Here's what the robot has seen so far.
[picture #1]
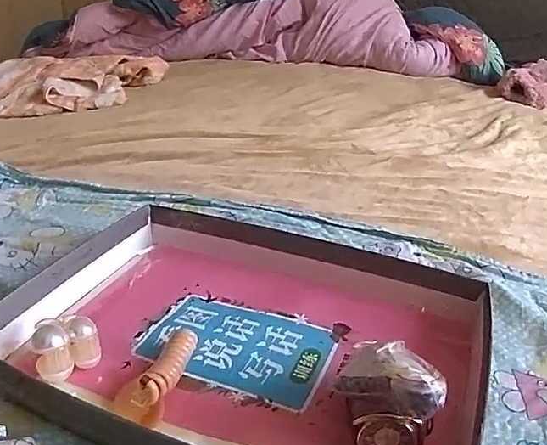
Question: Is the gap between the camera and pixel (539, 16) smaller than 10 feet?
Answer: Yes

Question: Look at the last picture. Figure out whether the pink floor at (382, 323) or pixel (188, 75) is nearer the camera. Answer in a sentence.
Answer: It's the pink floor at (382, 323).

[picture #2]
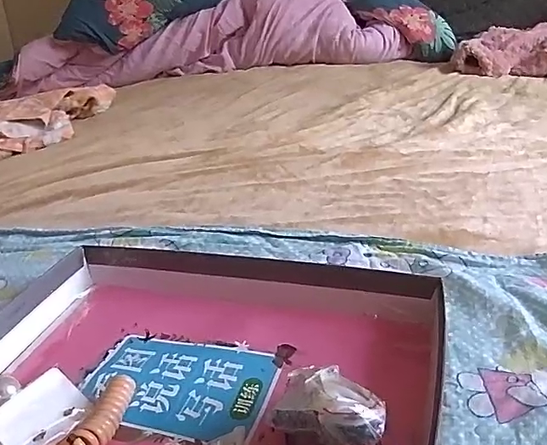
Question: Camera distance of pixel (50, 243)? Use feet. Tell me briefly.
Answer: About 1.7 feet from the camera.

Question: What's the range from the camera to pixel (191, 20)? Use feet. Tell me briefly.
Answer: Somewhere near 4.7 feet.

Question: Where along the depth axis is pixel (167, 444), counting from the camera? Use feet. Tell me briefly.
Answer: Somewhere near 0.9 feet.

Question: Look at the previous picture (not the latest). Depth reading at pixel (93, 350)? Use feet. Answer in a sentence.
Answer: That's 1.0 feet.

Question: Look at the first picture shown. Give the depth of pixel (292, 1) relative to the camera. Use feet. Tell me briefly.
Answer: Approximately 4.8 feet.

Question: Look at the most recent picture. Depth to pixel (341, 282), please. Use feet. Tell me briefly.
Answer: About 1.2 feet from the camera.

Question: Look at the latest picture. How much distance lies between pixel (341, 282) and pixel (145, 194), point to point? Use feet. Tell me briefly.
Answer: About 1.1 feet, straight-line.

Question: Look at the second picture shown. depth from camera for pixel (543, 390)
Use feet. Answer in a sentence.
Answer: It's 0.9 feet away.

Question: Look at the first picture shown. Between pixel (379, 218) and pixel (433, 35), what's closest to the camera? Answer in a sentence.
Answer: Pixel (379, 218) is in front.

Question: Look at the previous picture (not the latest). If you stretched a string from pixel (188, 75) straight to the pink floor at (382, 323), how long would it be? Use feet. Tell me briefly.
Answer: Roughly 3.5 feet in a straight line.

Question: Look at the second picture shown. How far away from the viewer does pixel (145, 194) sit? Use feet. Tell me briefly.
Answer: Somewhere near 2.1 feet.

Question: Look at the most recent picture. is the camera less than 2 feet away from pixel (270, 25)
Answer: No

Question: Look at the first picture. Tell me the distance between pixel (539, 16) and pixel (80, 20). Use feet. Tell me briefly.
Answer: 5.2 feet or so.

